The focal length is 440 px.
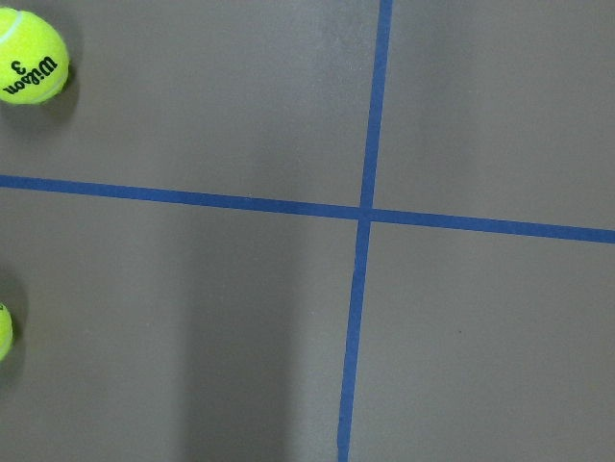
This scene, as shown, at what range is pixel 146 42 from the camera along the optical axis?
0.367m

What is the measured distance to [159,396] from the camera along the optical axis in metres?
0.361

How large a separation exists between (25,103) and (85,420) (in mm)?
258

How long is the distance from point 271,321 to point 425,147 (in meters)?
0.186

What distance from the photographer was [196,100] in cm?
36.4

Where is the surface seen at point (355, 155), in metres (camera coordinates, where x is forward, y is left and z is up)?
(0.356, -0.038, 0.059)

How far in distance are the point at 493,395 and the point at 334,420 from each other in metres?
0.126

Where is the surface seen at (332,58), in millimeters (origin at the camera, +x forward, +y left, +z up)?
(359, -20, 138)

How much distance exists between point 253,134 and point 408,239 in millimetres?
151

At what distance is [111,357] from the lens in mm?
363

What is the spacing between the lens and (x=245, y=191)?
360 mm

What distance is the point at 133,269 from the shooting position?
0.364 m

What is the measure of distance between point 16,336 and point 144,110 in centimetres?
21.6

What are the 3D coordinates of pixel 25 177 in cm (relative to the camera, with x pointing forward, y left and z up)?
(37.0, 23.6, 4.3)

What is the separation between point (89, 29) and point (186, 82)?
95 mm

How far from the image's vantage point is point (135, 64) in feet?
1.205

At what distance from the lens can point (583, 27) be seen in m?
0.348

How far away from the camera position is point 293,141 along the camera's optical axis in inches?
14.14
